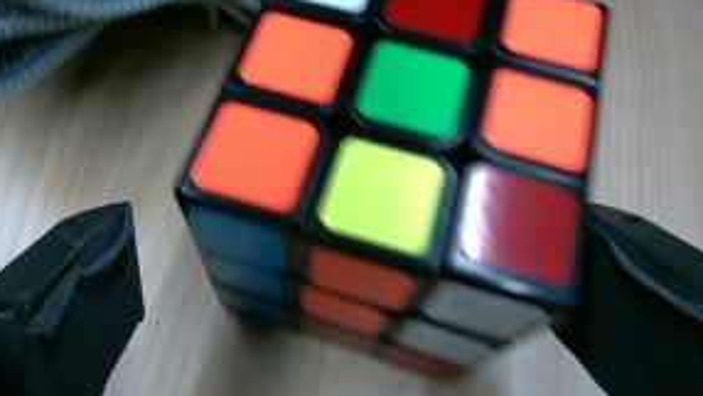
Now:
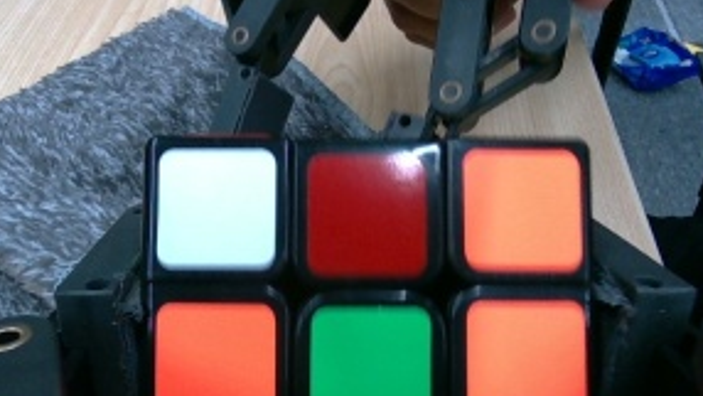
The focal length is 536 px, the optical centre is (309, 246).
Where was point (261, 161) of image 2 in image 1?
moved
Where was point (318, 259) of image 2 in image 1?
moved
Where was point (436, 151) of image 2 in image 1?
moved
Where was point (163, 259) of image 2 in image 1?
moved
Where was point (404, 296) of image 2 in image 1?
moved
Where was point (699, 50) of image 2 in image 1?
out of view
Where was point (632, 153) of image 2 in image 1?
hidden
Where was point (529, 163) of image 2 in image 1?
moved
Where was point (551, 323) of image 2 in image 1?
moved
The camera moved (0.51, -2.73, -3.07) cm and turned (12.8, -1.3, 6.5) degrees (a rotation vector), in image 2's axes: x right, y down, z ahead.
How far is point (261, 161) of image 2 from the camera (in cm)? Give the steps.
Match in image 1: it moved, so can't triangulate
Estimated depth ≈ 7.1 cm
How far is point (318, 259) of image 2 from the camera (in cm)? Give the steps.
Match in image 1: it moved, so can't triangulate
Estimated depth ≈ 7.1 cm
